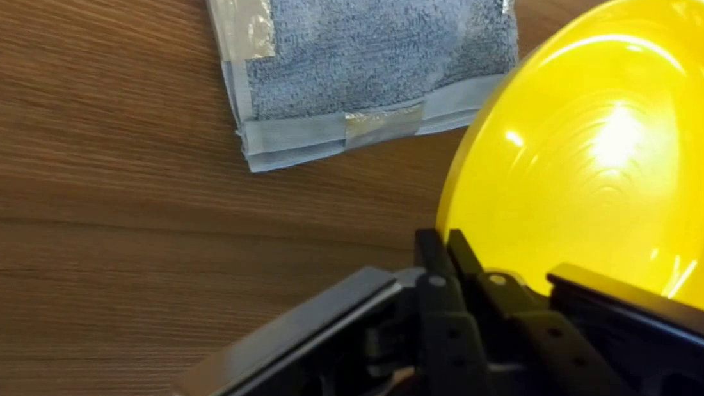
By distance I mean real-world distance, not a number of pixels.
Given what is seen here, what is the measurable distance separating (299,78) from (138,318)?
18.6 cm

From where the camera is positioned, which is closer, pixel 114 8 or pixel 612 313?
pixel 612 313

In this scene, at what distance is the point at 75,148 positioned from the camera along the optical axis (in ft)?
0.830

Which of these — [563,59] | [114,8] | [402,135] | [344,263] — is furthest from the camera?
[344,263]

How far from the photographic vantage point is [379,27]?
259mm

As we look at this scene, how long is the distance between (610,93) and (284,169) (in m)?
0.178

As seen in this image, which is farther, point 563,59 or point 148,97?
point 148,97

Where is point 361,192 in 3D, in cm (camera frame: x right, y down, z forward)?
(0.7, -0.3, 30.8)

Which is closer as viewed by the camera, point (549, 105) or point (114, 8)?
point (549, 105)

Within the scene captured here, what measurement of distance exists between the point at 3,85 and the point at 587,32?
262 mm

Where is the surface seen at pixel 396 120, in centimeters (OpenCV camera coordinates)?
(2.7, -4.7, 28.8)

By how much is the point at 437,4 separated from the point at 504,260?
0.151m

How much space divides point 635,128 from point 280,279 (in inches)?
8.90

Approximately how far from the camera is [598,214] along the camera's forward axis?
0.207m

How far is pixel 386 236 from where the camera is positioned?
327 millimetres

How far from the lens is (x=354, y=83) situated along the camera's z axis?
27.0cm

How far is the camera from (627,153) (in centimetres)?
20.3

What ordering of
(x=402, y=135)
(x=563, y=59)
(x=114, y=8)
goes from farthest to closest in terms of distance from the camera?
(x=402, y=135), (x=114, y=8), (x=563, y=59)

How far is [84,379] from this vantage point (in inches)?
12.37

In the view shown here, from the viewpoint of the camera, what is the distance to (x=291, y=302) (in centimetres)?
33.0

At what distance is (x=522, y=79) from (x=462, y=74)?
0.124 meters

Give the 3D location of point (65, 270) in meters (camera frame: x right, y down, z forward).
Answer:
(-0.168, 0.043, 0.280)

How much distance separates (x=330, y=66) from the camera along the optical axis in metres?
0.261
